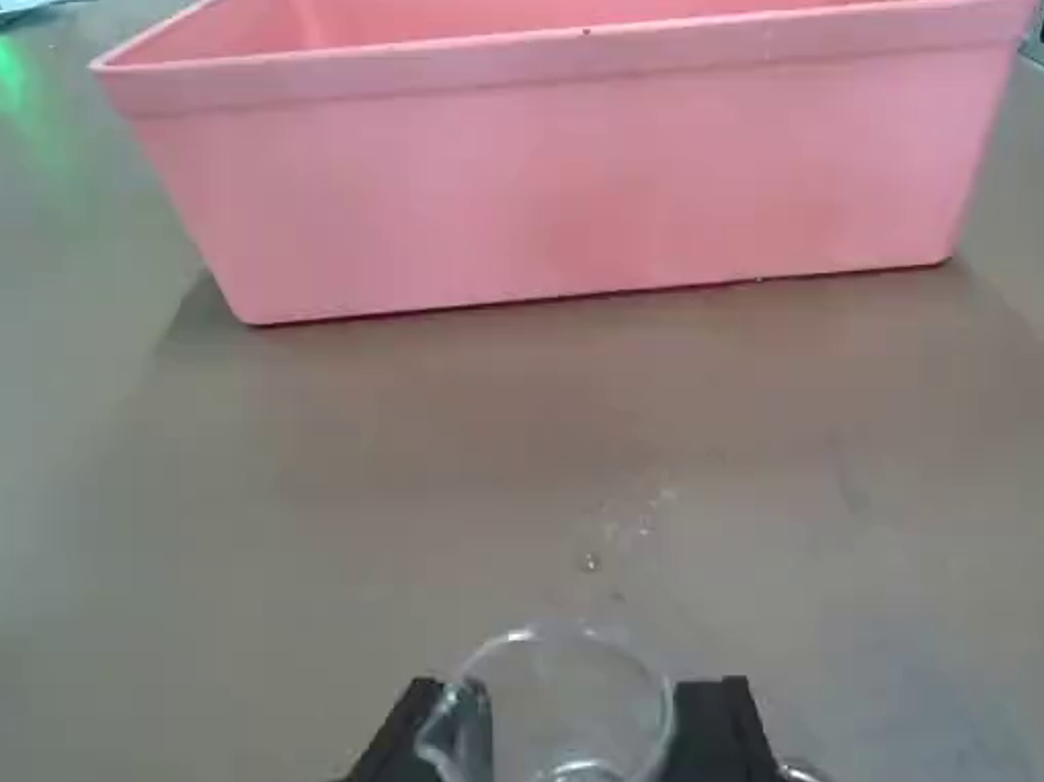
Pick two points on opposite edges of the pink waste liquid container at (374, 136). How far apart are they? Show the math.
Physical size ≈ 29.9 cm
Edge pixels: (142, 142), (985, 142)
Apparent size = 985 - 142 = 843 px
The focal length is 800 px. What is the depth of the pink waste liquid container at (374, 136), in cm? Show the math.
Depth = focal length * physical size / apparent size = 800 * 29.9 / 843 = 28.4 cm
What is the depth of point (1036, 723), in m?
0.17
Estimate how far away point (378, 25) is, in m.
0.45
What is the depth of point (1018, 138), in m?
0.44
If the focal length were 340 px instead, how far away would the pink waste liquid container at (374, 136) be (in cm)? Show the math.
Depth = focal length * physical size / apparent size = 340 * 29.9 / 843 = 12.1 cm
